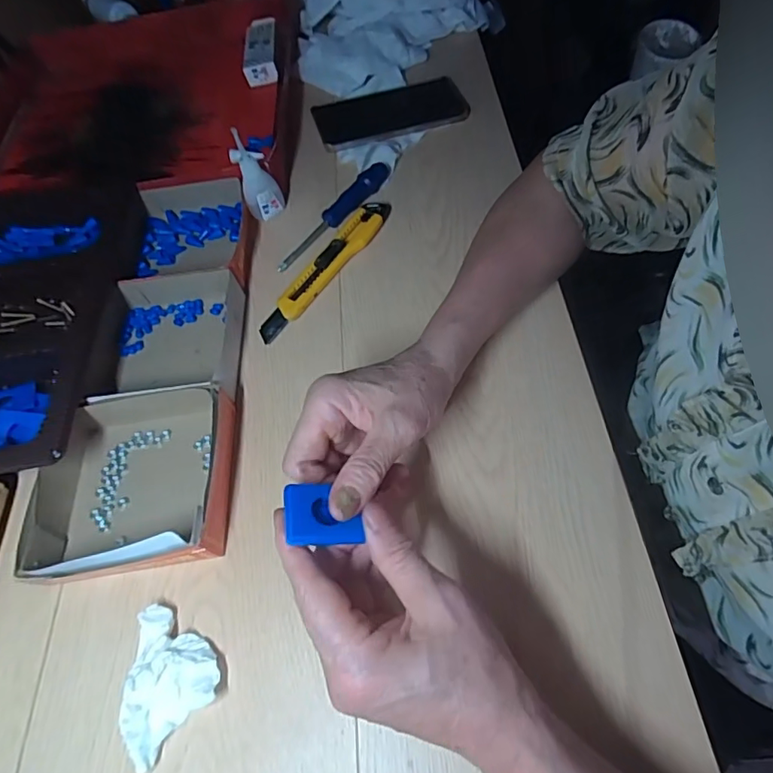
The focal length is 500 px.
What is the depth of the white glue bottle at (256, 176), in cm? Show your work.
Edges: (231, 127), (275, 217)
True size across the line of sight ~ 9.3 cm
Apparent size = sqrt((275 - 231)**2 + (217 - 127)**2) = 100 px
Depth = focal length * true size / apparent size = 500 * 9.3 / 100 = 46.5 cm
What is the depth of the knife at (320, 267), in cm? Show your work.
Edges: (386, 203), (260, 335)
True size across the line of sight ~ 16.8 cm
Apparent size = sqrt((386 - 260)**2 + (335 - 203)**2) = 182 px
Depth = focal length * true size / apparent size = 500 * 16.8 / 182 = 46.2 cm
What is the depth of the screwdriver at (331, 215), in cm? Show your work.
Edges: (387, 163), (280, 272)
True size across the line of sight ~ 14.9 cm
Apparent size = sqrt((387 - 280)**2 + (272 - 163)**2) = 153 px
Depth = focal length * true size / apparent size = 500 * 14.9 / 153 = 48.7 cm
